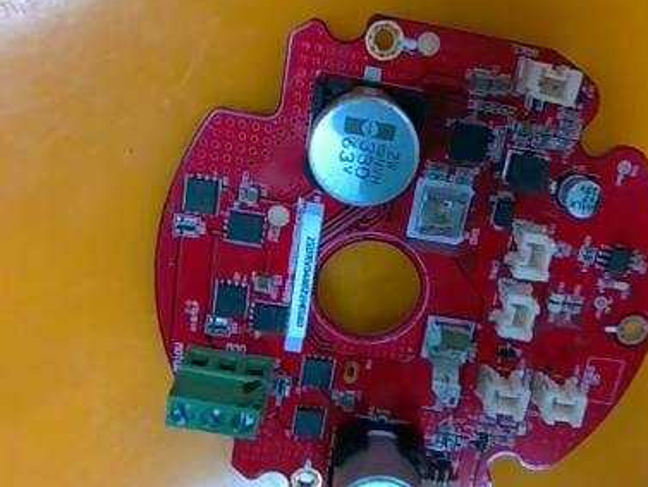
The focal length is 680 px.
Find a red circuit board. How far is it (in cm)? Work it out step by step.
Pixel: (580, 315)
Edges: (392, 418), (439, 28)
Size in the image = sqrt((439 - 392)^2 + (418 - 28)^2) = 393 px
True size ≈ 7.1 cm
Depth = focal length * true size / size in the image = 680 * 7.1 / 393 = 12.3 cm
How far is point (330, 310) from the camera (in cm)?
12.6
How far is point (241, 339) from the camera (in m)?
0.12
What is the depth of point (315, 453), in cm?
13.1
